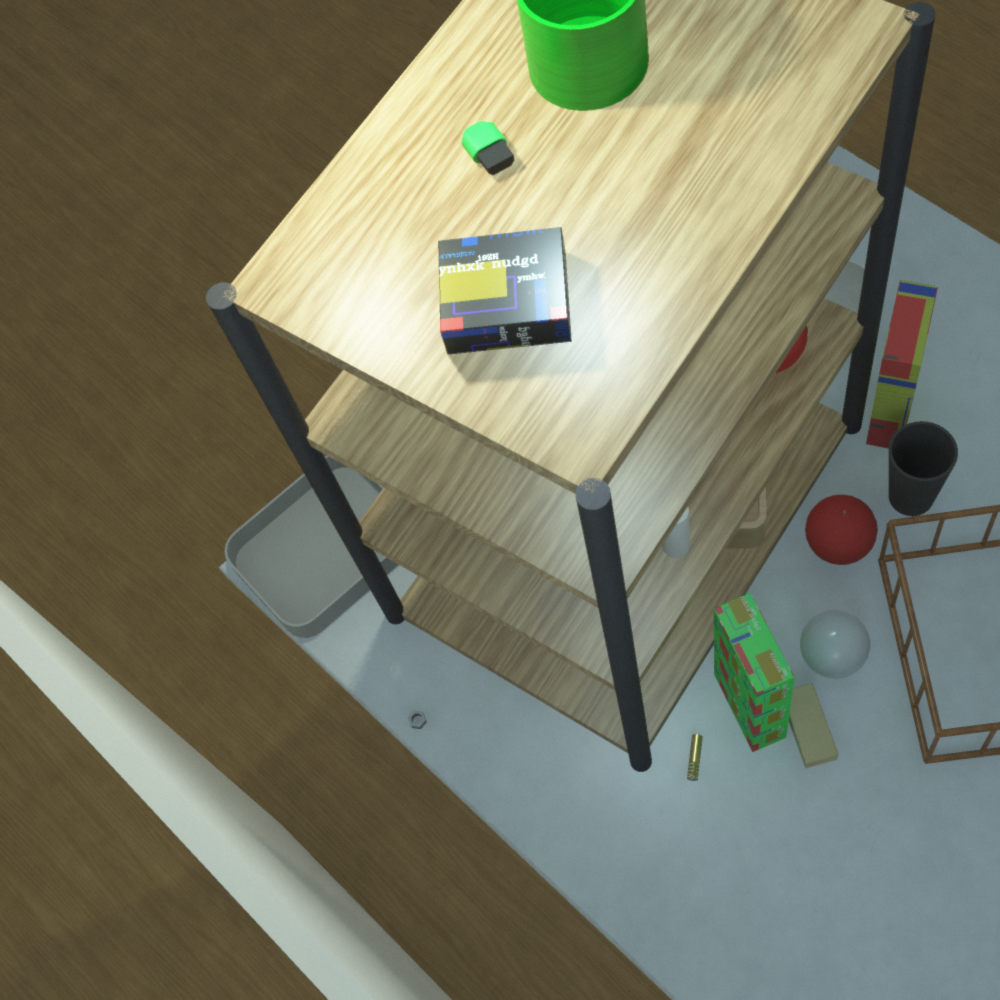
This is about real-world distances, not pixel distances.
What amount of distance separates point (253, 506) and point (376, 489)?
88.1cm

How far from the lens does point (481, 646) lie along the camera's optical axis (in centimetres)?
149.4

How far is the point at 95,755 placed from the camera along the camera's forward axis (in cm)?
228.7

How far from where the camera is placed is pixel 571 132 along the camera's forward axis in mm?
1019

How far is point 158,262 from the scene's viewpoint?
8.806 ft

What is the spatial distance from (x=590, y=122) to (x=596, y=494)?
286 mm

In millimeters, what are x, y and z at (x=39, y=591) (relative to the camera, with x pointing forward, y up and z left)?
(2424, -151, 758)

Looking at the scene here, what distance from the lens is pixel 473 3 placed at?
3.553ft

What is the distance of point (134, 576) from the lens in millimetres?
2413

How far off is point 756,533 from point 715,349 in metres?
0.36

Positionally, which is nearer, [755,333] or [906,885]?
[755,333]

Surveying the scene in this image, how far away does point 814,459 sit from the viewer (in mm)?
1534

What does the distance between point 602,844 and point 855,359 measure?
0.53 meters

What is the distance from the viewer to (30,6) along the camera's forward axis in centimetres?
301.2

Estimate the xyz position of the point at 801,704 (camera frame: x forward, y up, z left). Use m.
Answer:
(1.419, -0.197, -0.290)

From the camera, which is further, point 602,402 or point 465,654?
point 465,654

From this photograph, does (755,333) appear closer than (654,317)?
No

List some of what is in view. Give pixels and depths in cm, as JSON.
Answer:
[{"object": "block", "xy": [811, 727], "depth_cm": 140.8}, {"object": "cup", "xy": [919, 460], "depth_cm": 149.4}]
